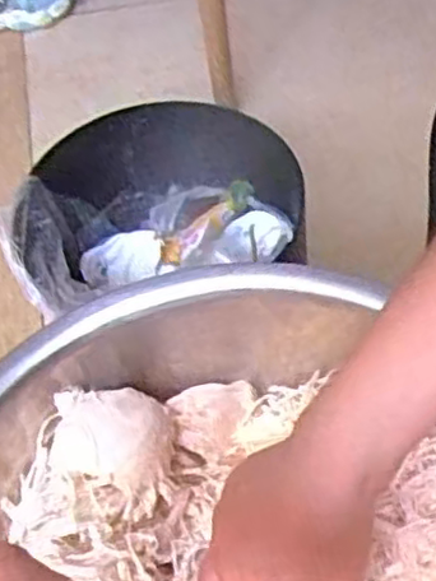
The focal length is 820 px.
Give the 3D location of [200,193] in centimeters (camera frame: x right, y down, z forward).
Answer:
(-1.4, -8.2, 73.2)

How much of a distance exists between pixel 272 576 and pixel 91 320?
0.173 meters

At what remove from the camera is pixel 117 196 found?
2.447 ft

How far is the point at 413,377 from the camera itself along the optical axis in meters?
0.331

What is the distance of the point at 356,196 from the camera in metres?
0.937

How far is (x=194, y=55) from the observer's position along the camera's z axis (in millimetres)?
1255

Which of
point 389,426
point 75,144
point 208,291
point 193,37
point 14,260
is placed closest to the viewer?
point 389,426

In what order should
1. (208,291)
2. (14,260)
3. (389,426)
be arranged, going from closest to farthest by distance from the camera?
1. (389,426)
2. (208,291)
3. (14,260)

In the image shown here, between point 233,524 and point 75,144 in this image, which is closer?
point 233,524

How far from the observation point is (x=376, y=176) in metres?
0.950

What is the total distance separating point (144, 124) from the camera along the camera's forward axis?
2.397ft

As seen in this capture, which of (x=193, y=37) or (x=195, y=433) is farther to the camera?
(x=193, y=37)

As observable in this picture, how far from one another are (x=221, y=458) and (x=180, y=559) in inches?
2.48

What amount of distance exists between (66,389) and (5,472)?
6.8 cm

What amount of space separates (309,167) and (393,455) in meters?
0.653

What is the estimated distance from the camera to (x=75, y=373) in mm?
474

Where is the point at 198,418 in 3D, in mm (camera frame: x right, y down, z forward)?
(-12, 75, 476)

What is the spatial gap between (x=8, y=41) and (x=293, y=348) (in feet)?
2.909

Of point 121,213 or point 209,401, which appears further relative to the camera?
point 121,213

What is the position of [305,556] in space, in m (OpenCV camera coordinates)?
(0.039, 0.118, 0.352)

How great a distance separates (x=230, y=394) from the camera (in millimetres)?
484

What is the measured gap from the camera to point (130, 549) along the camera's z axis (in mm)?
419

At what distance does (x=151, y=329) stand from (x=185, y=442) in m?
0.070
